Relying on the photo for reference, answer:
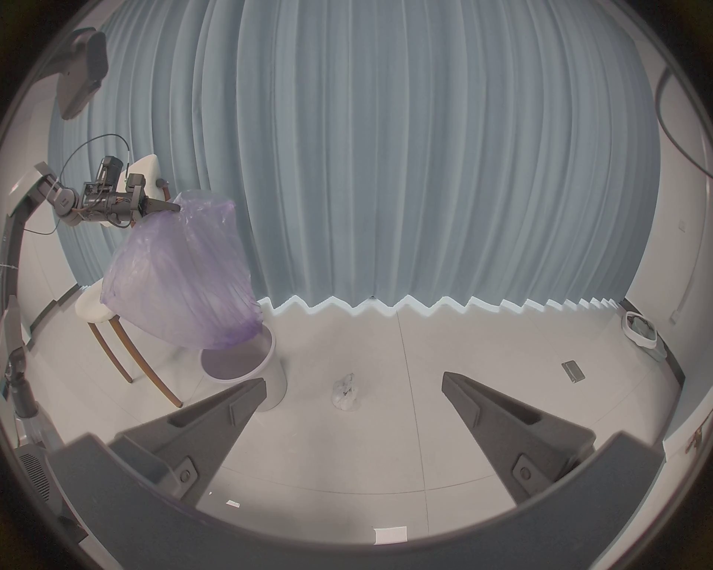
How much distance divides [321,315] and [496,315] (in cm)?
90.2

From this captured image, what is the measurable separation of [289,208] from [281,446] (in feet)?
2.749

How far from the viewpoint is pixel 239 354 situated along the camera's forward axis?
57.7 cm

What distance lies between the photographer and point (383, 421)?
19.88 inches

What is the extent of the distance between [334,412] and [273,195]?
850mm

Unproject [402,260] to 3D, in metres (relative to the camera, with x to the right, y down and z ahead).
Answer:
(0.203, -0.112, 0.797)

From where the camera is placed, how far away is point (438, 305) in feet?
3.107

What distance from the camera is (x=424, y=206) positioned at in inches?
27.56

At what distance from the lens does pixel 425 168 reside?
0.619m

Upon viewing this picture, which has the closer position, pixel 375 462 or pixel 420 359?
pixel 375 462

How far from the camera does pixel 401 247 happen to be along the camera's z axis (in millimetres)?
756

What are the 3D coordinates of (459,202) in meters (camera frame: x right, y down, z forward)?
(0.397, -0.320, 0.638)

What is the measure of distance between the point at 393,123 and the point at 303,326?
889mm

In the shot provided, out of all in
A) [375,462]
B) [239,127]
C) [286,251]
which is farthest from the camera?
[286,251]

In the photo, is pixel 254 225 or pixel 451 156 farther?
pixel 254 225

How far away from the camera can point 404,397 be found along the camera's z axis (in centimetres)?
56.5

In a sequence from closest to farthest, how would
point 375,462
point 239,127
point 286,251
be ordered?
point 375,462, point 239,127, point 286,251

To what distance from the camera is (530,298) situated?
0.864 m

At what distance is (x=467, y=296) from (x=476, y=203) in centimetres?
45.4

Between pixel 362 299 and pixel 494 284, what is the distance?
0.683 meters

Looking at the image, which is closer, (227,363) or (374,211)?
(227,363)

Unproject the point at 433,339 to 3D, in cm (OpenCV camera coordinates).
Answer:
(33.4, 22.4, 76.5)

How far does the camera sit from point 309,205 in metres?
0.707
